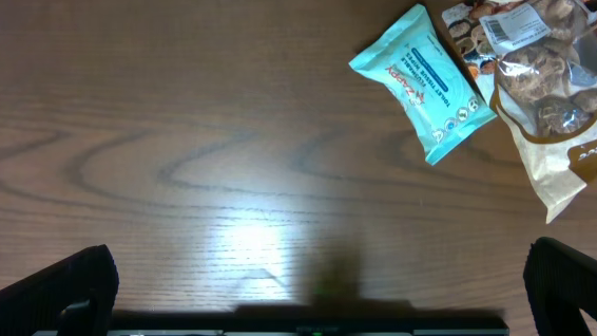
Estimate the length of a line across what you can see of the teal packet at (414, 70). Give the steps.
Actual span ≈ 12.4 cm
Opposite edges: (384, 33), (467, 136)
Span in pixels = √((467 - 384)² + (136 - 33)²) = 132 px
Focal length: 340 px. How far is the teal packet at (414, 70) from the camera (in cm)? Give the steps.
Distance = focal length · actual span / span in pixels = 340 · 12.4 / 132 = 31.9 cm
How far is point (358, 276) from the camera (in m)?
0.369
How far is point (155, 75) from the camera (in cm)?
34.0
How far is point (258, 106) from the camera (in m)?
0.345
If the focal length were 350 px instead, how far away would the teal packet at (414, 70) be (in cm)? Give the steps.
Distance = focal length · actual span / span in pixels = 350 · 12.4 / 132 = 32.9 cm
